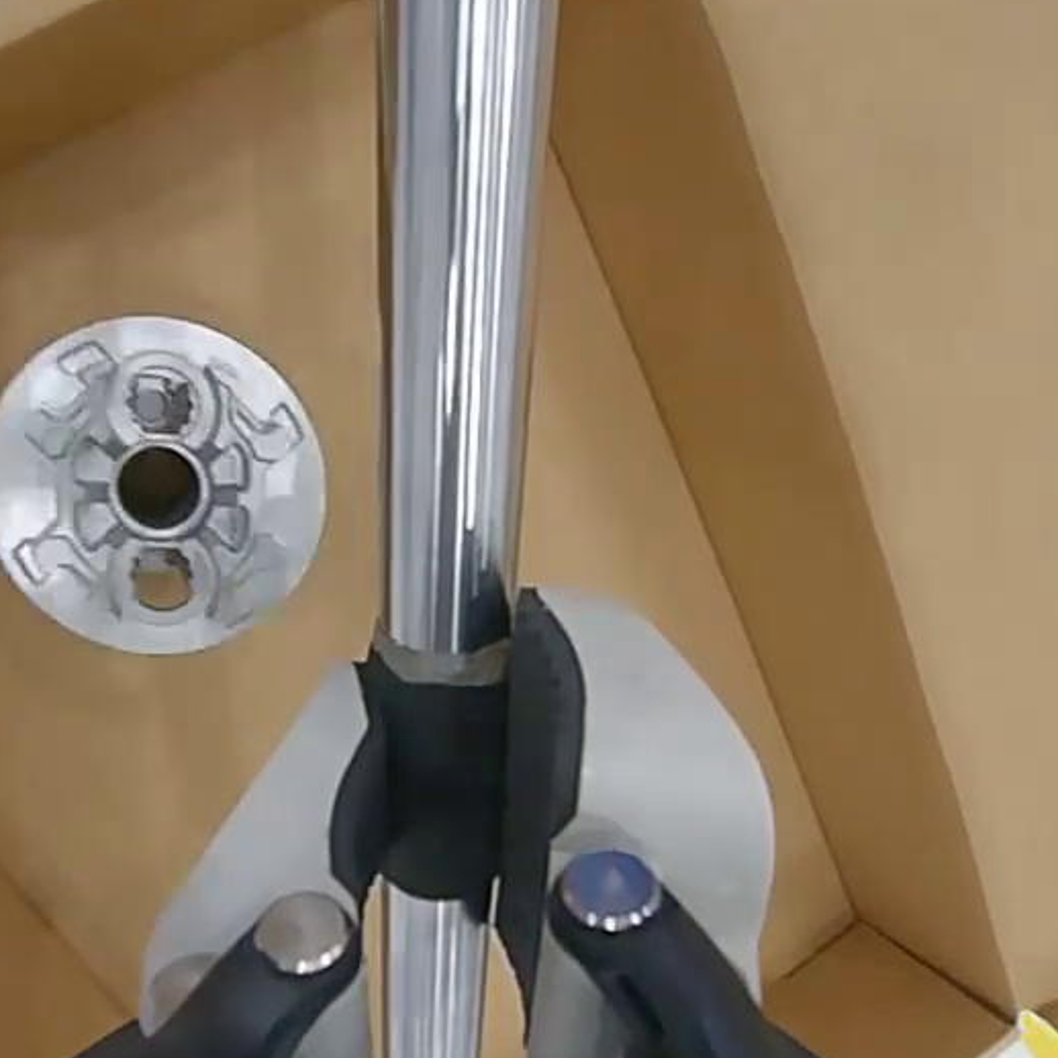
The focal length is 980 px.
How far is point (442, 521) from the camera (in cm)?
10.3
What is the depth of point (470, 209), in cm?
8.9
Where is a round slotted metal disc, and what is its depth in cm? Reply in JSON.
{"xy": [148, 464], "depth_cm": 17.4}
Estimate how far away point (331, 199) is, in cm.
21.9
